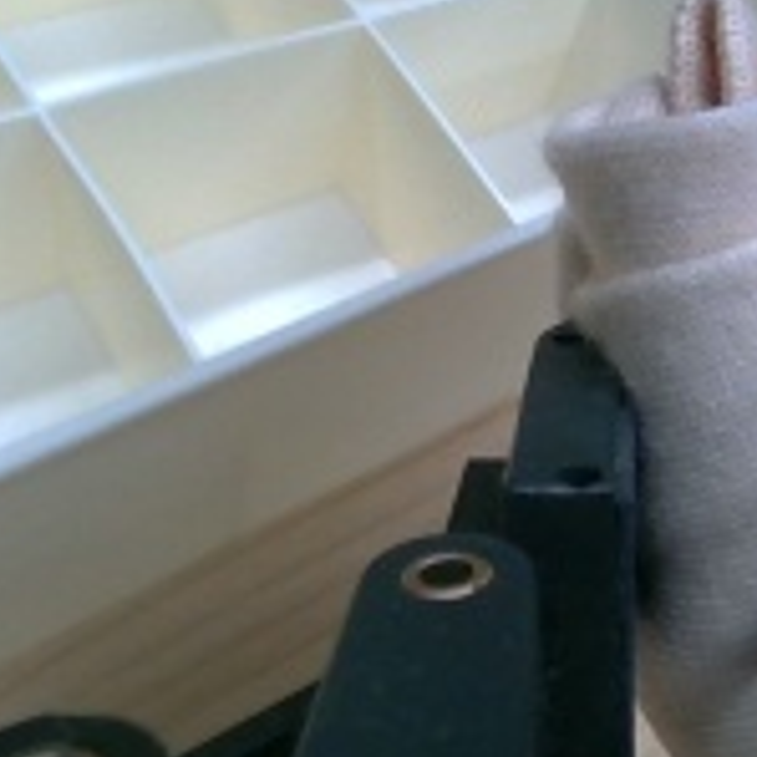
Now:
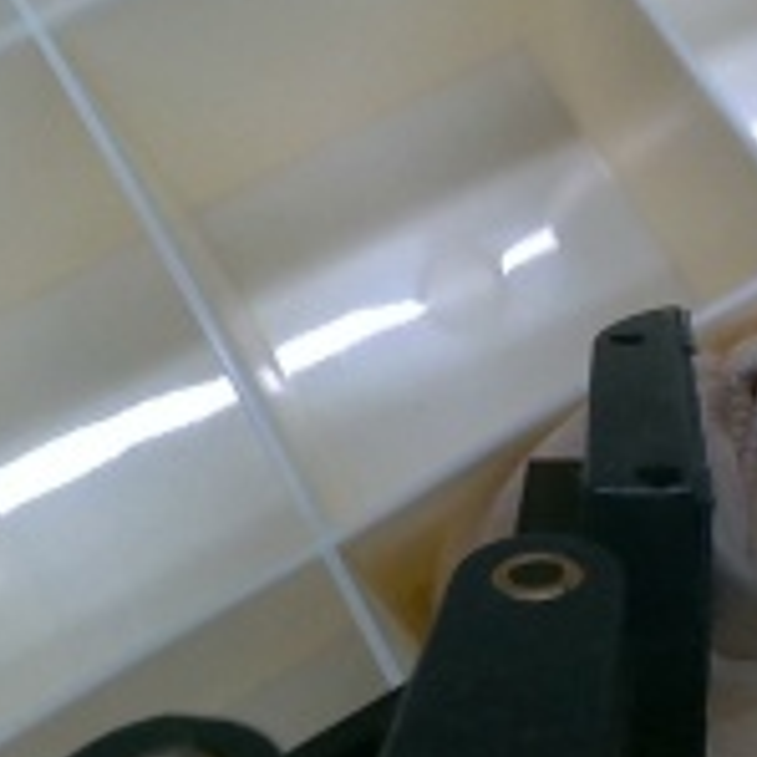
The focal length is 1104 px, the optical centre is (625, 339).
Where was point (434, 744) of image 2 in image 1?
on the gripper
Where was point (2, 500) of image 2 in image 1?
out of view
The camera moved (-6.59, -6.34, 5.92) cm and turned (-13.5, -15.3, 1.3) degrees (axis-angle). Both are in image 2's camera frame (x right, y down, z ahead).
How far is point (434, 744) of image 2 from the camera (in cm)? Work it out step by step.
Same point in image 1: it moves with the camera, so can't triangulate
Estimated depth ≈ 5.5 cm
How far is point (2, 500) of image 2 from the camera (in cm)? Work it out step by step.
Same point in image 1: out of view, so can't triangulate
Estimated depth ≈ 14.4 cm
